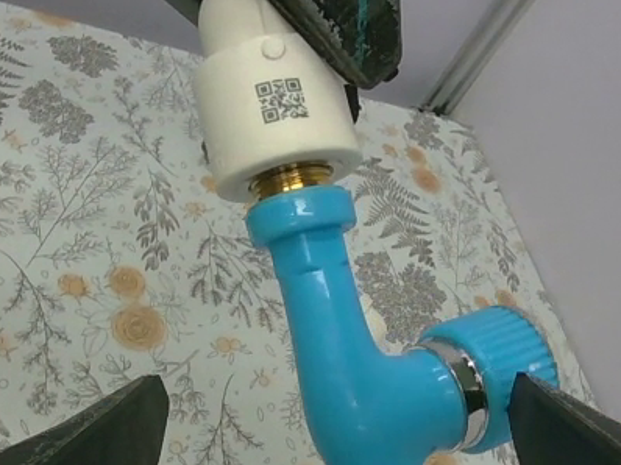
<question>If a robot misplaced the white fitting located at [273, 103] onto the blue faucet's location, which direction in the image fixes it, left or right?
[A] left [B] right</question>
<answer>A</answer>
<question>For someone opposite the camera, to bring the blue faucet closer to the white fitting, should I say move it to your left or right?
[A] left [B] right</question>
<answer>B</answer>
